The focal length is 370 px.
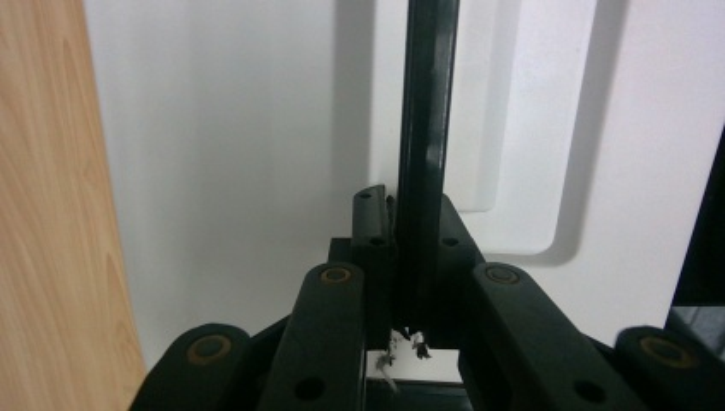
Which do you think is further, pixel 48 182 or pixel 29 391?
pixel 29 391

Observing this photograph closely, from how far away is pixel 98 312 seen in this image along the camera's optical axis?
353 mm

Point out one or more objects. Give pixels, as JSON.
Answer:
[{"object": "black carry handle", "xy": [426, 129]}]

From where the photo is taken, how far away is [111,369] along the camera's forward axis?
37.5 centimetres

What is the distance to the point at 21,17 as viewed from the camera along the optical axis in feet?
0.880

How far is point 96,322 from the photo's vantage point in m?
0.357

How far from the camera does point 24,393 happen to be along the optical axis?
15.45 inches

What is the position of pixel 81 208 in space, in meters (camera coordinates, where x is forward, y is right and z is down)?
(0.316, -0.241, 0.002)

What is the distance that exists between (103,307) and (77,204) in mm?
104

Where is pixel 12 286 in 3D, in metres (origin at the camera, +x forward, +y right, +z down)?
(0.346, -0.328, 0.076)

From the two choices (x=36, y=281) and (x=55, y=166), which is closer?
(x=55, y=166)

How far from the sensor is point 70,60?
27.6 centimetres

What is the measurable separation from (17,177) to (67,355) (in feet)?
0.611

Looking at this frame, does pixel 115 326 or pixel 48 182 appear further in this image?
pixel 115 326

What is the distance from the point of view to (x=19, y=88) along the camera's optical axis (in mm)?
285

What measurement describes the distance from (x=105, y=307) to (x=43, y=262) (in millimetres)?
66

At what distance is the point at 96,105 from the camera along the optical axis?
0.286 meters
